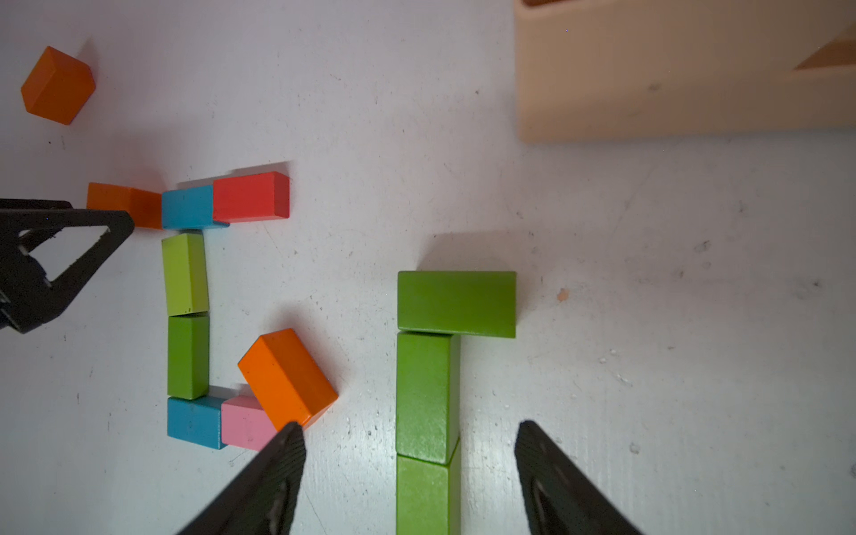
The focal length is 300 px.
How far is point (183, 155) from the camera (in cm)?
26.3
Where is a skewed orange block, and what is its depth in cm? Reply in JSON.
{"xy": [105, 197], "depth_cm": 25.0}
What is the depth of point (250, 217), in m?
0.216
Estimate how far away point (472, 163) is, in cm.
17.9
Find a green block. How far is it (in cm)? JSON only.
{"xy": [447, 302], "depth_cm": 15.2}
